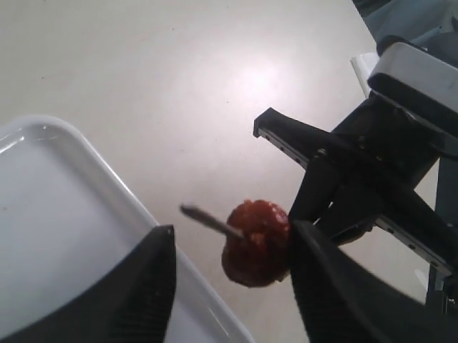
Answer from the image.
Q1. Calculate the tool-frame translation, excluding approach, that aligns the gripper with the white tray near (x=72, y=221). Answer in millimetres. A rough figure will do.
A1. left by 103, then down by 49

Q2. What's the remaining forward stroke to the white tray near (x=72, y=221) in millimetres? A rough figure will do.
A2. 100

